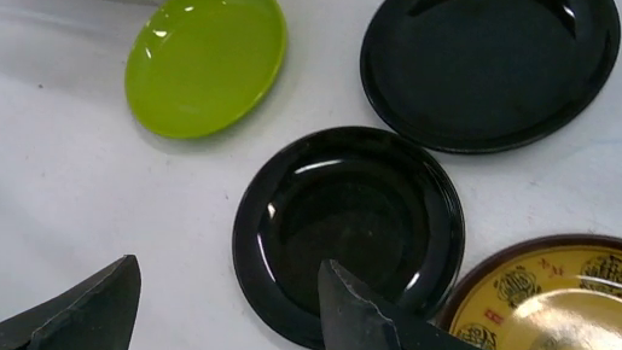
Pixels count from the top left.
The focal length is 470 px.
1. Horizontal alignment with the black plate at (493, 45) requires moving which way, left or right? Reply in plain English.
Should be right.
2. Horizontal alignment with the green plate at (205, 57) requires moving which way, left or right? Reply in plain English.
Should be left.
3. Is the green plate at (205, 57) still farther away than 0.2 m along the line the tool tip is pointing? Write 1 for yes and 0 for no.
1
